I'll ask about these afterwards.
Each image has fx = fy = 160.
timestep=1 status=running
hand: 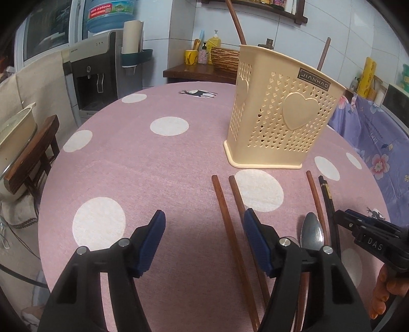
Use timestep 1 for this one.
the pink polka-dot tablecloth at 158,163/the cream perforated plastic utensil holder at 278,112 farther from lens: The pink polka-dot tablecloth.
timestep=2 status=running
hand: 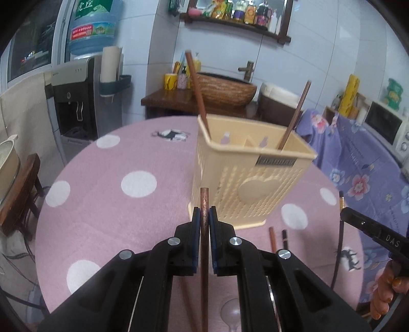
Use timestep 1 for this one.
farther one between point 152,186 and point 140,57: Point 140,57.
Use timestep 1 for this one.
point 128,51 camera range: 47.0 cm.
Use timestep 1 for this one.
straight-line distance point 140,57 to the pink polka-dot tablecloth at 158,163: 64.3 cm.
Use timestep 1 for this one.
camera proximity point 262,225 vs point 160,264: Point 262,225.
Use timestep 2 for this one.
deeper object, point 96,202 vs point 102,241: Point 96,202.
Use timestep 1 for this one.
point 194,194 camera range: 17.5 cm.
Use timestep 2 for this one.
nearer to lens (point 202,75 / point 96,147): Point 96,147.
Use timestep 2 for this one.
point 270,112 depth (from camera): 66.3 cm.
